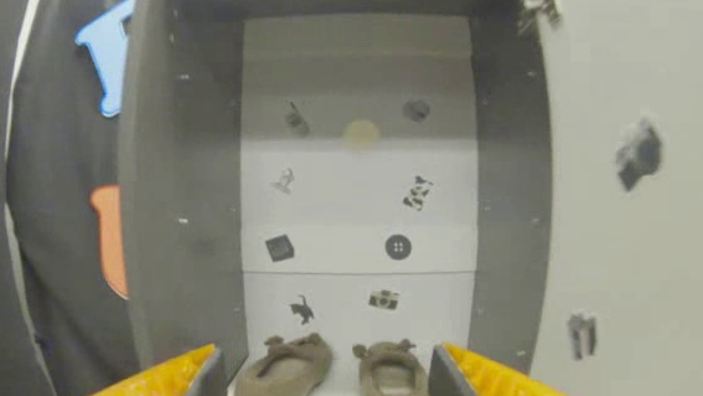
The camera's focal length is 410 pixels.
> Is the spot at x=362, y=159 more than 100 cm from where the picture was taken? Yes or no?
No
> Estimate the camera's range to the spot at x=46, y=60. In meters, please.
0.827 m, roughly.
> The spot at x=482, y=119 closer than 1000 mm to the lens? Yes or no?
Yes
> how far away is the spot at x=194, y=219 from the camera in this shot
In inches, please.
Approximately 16.5 in.
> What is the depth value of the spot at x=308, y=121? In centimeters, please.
It's about 60.0 cm away.
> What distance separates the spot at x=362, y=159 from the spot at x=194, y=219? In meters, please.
Looks like 0.274 m.
